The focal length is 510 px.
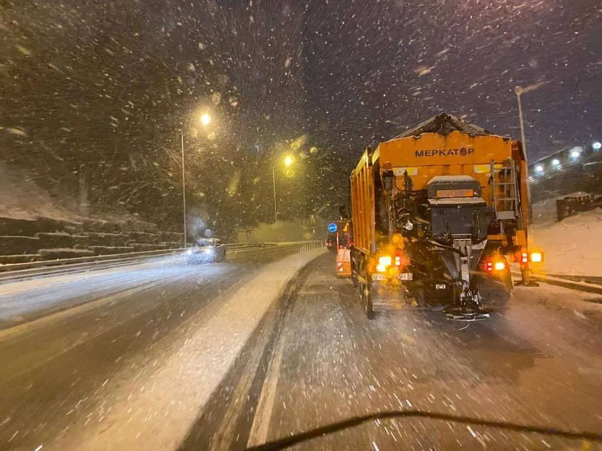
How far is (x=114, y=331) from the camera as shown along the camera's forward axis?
9588 mm

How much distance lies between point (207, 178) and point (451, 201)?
170 ft

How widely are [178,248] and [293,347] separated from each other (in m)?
36.3

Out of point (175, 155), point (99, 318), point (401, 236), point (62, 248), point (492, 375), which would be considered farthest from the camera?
point (175, 155)

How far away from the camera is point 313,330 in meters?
9.16

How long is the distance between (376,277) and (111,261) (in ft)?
81.2

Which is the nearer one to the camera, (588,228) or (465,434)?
(465,434)

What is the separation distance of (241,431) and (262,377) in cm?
167

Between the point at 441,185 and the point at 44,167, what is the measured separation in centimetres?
4076

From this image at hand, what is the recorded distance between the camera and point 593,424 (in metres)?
4.35

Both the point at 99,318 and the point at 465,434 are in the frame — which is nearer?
the point at 465,434

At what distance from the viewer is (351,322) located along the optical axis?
990 centimetres

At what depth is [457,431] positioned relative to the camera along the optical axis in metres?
4.27

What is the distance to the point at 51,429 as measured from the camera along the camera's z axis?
4606mm

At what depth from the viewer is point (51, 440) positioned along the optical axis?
4.34m

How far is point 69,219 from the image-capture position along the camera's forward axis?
3660 centimetres

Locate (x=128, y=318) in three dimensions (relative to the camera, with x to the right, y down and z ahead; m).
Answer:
(-3.71, 2.01, 11.06)

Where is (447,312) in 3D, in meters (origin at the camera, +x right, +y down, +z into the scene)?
(2.43, 1.45, 8.56)

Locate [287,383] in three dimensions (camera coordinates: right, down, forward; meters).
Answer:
(-0.15, 1.81, 5.88)

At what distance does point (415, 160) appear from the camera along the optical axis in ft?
30.9

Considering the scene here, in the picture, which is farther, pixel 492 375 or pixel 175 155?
pixel 175 155

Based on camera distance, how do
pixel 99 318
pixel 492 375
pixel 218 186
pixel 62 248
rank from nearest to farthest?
pixel 492 375 < pixel 99 318 < pixel 62 248 < pixel 218 186

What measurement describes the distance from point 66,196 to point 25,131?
5.83m
